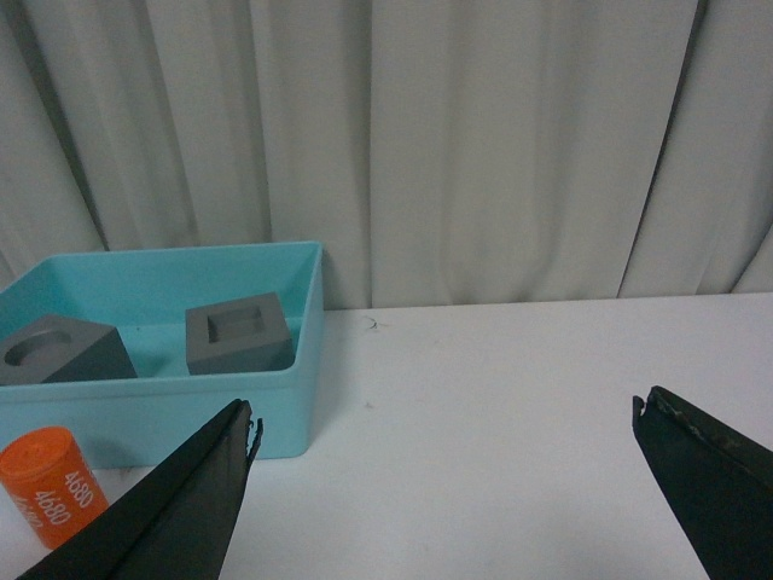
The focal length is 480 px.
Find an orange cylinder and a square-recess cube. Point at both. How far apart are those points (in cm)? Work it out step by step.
Orange cylinder: pixel (46, 477), depth ≈ 31.3 cm
Square-recess cube: pixel (243, 335), depth ≈ 44.6 cm
Gap in the image plane ≈ 12.3 cm
Depth gap = 44.6 − 31.3 = 13.3 cm
Distance = √(gap in the image plane² + depth gap²) = √(12.3² + 13.3²) = 18.1 cm
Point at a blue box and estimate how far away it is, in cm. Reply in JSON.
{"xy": [125, 422], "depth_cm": 37.6}
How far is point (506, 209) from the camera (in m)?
0.555
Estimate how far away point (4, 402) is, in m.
0.355
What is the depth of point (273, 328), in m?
0.438
